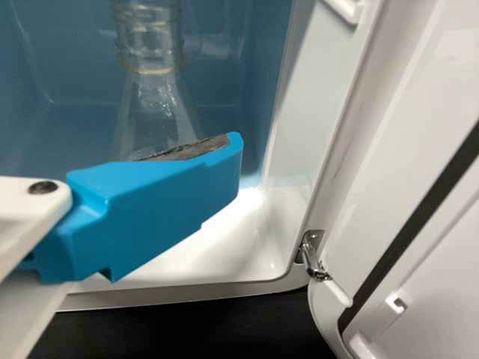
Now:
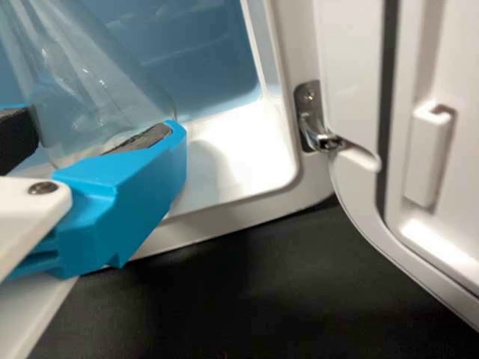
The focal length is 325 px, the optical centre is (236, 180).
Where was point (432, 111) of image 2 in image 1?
[395, 301]
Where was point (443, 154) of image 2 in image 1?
[392, 322]
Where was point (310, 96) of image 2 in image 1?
[314, 236]
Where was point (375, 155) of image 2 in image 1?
[350, 298]
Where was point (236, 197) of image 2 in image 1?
[234, 278]
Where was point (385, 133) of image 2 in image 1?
[363, 295]
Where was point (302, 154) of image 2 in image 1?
[293, 264]
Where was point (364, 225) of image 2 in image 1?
[323, 325]
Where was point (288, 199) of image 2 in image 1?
[270, 286]
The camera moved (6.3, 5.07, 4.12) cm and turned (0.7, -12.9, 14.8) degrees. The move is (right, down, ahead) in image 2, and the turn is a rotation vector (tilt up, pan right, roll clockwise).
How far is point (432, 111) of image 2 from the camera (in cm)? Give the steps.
Same point in image 1: (395, 301)
Lens distortion: small
Corrected for the turn = (395, 301) rotated by (-0.7, 12.9, -14.8) degrees = (532, 263)
Disparity in y = 263 - 111 = 152 px
Pixels from centre = 263 - 180 = 83 px
Depth = (focal length * move down - pixels from centre * move ahead) / disparity = (325 * 5.07 - 83 * 4.12) / 152 = (1647.75 - 341.96) / 152 = 1305.79 / 152 = 8.6 cm
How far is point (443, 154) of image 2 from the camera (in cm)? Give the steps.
Same point in image 1: (392, 322)
Lens distortion: small
Corrected for the turn = (392, 322) rotated by (-0.7, 12.9, -14.8) degrees = (535, 288)
Disparity in y = 288 - 154 = 134 px
Pixels from centre = 288 - 180 = 108 px
Depth = (focal length * move down - pixels from centre * move ahead) / disparity = (325 * 5.07 - 108 * 4.12) / 134 = (1647.75 - 444.96) / 134 = 1202.79 / 134 = 9.0 cm
